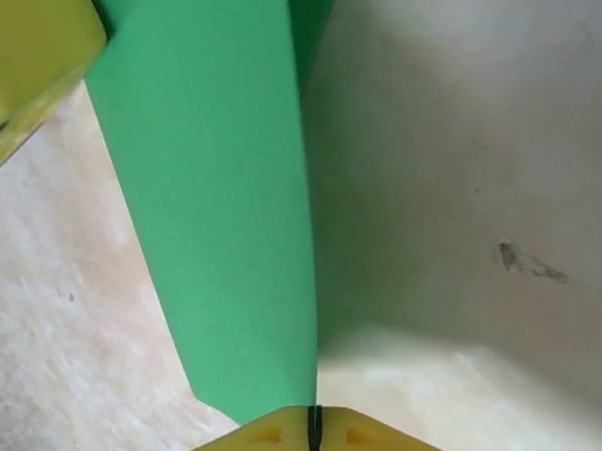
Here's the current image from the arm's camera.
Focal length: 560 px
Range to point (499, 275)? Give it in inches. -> I'd say 3.6 inches.
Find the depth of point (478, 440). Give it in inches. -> Approximately 4.2 inches.
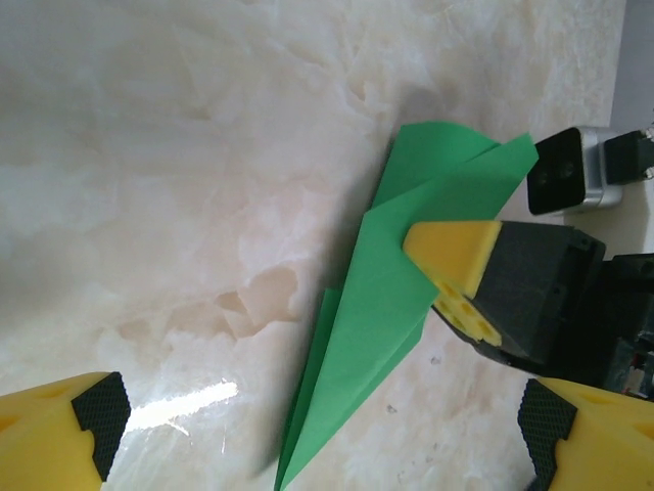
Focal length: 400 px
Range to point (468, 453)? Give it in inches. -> I'd say 13.5 inches.
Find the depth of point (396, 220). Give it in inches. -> Approximately 7.5 inches.
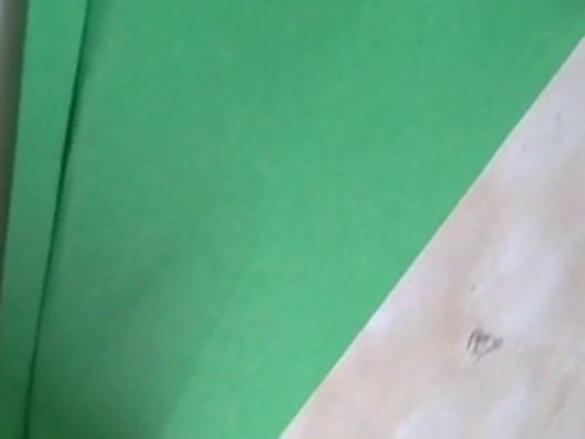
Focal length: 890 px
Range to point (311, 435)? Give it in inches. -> I'd say 4.4 inches.
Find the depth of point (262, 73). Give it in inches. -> Approximately 3.3 inches.
